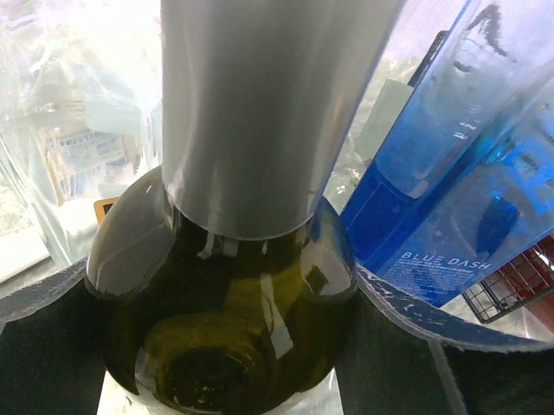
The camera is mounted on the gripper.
Question: What is the Euclidean distance between the spot at pixel (178, 220) and the spot at pixel (340, 265)?
(A) 2 in (B) 3 in
Answer: A

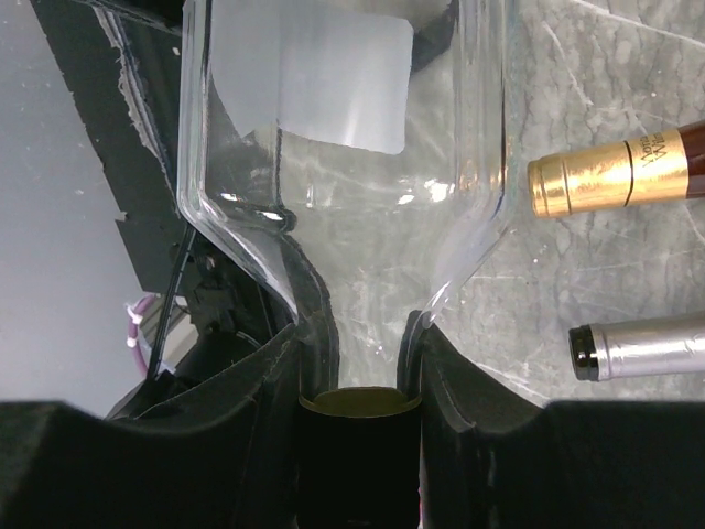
Question: What is the Euclidean distance between the spot at pixel (41, 389) and the spot at pixel (128, 61)?
(A) 11 in (B) 26 in (C) 7 in (D) 17 in
Answer: D

